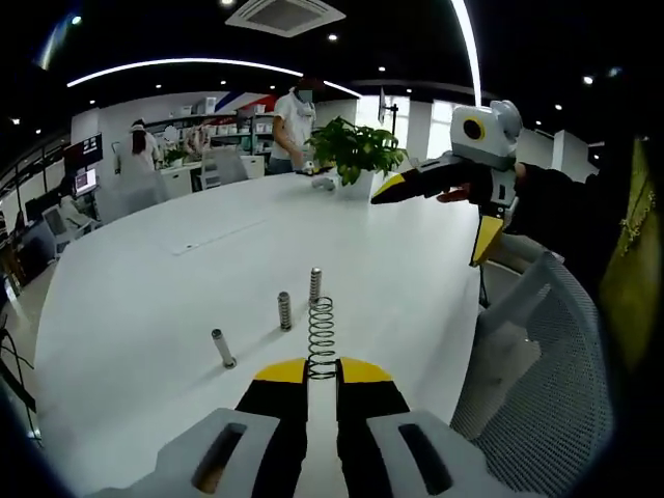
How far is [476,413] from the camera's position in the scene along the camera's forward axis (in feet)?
0.551

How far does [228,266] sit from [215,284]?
0.061 m

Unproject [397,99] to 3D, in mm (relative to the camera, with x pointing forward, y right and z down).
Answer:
(4185, 1760, -3951)

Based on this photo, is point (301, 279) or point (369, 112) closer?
point (301, 279)

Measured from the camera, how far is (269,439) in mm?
45

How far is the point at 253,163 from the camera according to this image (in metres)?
2.923

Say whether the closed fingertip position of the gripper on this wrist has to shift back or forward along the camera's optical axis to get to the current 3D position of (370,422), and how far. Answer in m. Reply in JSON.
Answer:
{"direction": "back", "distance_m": 0.063}

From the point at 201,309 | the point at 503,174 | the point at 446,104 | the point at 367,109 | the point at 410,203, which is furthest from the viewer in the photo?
the point at 367,109

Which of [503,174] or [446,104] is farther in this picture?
[446,104]

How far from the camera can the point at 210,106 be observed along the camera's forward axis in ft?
12.109

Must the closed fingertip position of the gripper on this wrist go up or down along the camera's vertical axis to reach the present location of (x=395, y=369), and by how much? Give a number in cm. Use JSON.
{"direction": "down", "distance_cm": 7.6}

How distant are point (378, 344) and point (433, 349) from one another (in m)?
0.080

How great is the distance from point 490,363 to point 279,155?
166.9cm

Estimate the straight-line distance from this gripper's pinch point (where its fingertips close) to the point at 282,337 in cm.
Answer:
17.0

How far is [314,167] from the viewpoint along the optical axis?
1345 mm

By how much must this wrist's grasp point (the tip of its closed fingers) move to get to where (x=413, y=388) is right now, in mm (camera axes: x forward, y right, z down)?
(92, 96, 91)

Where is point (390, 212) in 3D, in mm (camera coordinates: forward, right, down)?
(762, 231, -168)

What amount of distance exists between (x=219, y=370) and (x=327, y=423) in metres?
0.135

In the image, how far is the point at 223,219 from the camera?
2.015 feet

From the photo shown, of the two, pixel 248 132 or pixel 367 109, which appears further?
pixel 367 109

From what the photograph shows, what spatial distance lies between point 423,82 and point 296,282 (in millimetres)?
5048

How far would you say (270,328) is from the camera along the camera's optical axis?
0.920 ft

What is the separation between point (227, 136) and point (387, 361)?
543.0 cm

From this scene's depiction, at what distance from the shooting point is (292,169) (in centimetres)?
152.2

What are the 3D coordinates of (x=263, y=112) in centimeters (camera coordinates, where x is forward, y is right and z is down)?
(433.9, -155.3, -355.7)

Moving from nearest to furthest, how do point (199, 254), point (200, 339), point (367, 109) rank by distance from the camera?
point (200, 339) < point (199, 254) < point (367, 109)

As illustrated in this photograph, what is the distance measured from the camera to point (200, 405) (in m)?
0.168
